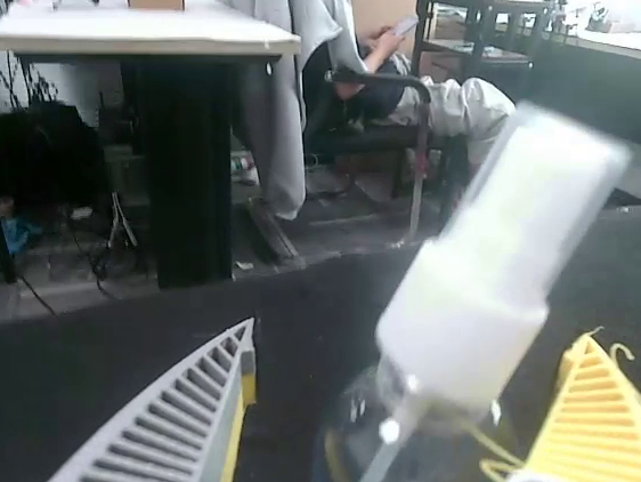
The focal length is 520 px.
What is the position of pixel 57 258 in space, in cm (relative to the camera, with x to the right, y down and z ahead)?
(-82.5, 5.6, 163.1)

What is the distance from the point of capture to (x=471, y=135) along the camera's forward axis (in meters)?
1.553

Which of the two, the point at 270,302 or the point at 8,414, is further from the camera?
the point at 270,302

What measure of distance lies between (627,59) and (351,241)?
3.406ft

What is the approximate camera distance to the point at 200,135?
1214 millimetres

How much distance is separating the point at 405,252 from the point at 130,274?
1.381 metres

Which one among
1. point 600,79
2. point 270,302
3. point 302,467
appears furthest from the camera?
point 600,79

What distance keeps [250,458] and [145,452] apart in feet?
0.424

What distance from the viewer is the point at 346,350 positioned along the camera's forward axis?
0.265 metres

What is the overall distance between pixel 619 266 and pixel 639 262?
0.060 feet

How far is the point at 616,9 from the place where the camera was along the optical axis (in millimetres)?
2029

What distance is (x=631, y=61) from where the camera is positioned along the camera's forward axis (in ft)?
5.307

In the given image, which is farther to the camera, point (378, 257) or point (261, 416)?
point (378, 257)

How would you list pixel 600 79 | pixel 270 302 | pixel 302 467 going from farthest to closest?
pixel 600 79 → pixel 270 302 → pixel 302 467

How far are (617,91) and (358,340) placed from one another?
176.7 centimetres

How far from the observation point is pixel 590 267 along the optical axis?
1.151 ft

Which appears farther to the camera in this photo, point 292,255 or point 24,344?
point 292,255

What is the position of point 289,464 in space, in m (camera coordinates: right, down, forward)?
(-0.012, 0.087, 0.203)

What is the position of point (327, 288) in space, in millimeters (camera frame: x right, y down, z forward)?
(4, 29, 313)

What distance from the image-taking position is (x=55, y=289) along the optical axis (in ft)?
4.879

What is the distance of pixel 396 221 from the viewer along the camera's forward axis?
202.6 cm

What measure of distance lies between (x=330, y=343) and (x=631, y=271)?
220mm

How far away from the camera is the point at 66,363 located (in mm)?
245
